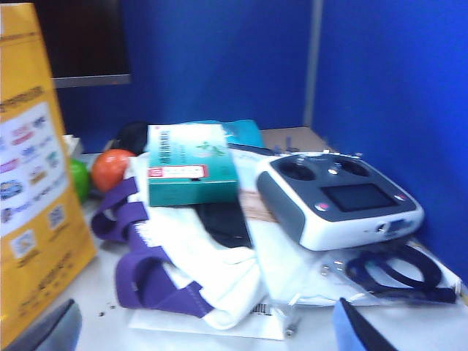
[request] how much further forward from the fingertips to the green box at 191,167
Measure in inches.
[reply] 11.2
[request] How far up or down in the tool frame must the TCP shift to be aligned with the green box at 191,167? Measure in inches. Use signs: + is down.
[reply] 4.8
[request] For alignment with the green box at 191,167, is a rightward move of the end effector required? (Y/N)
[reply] N
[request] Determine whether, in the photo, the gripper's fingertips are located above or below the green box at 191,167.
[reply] below
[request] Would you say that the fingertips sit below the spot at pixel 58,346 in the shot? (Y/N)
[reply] N
